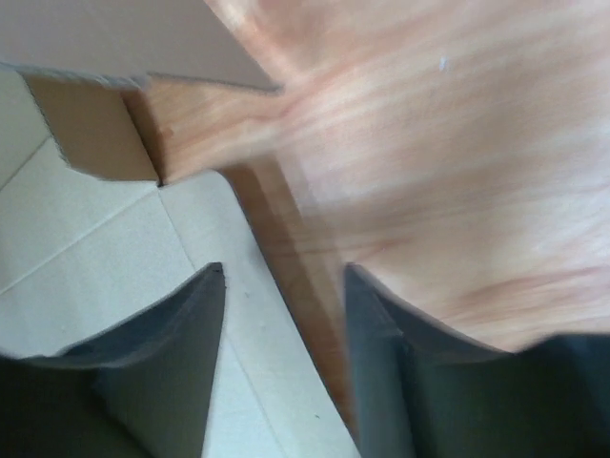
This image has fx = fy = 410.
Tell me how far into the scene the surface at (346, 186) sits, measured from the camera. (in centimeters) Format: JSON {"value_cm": 15.8}
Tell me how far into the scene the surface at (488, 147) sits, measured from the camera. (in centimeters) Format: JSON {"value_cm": 13.4}
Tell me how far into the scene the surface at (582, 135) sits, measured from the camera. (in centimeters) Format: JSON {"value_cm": 12.2}
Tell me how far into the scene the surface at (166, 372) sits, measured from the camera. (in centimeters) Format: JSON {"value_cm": 7.6}
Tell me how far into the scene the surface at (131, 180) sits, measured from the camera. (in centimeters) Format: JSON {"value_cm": 18.5}
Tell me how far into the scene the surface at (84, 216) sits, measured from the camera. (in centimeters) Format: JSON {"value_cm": 23.3}
